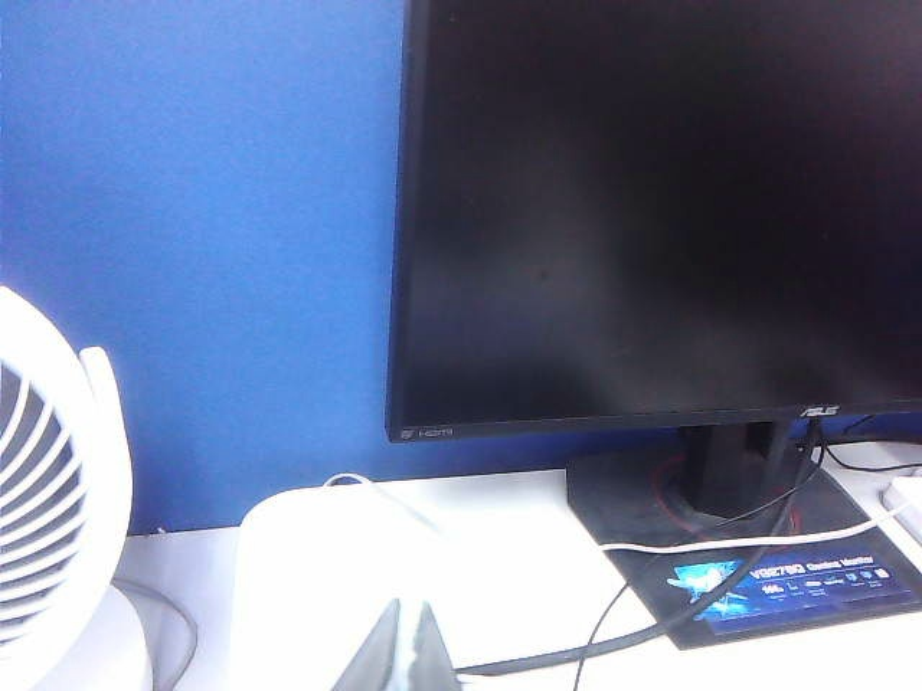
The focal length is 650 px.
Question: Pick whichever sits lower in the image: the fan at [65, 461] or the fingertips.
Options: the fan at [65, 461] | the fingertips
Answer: the fingertips

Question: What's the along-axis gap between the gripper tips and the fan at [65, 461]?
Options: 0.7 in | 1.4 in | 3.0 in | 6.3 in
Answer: 6.3 in

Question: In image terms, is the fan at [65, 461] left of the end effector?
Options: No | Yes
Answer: Yes

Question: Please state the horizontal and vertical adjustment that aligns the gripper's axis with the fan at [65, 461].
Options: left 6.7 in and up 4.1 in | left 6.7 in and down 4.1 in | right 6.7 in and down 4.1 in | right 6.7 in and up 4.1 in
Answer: left 6.7 in and down 4.1 in

